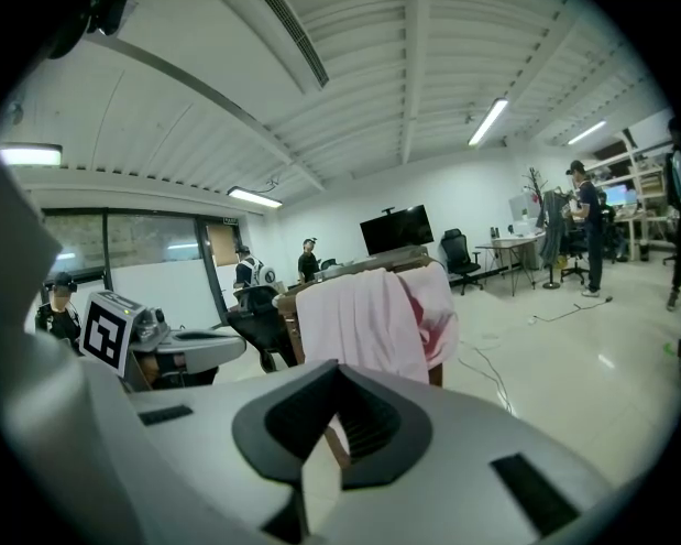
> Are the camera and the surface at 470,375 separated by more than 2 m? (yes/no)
no
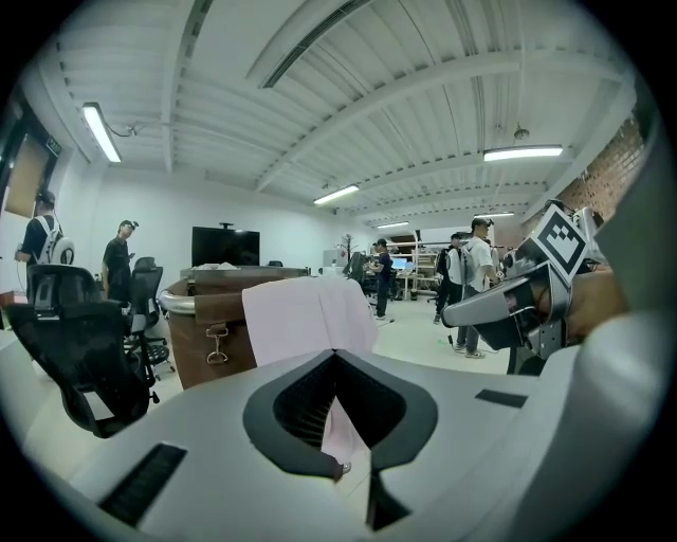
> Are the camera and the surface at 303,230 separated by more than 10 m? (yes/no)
no
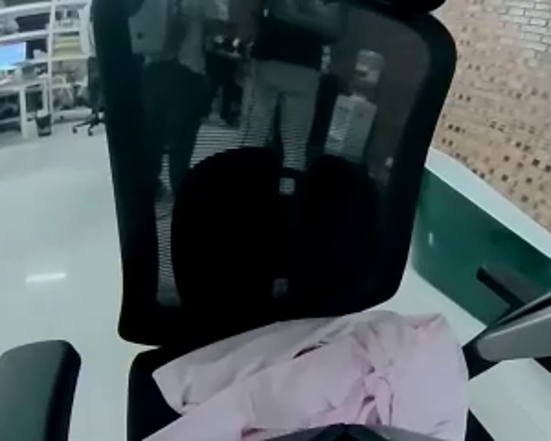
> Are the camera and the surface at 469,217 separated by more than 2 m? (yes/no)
no
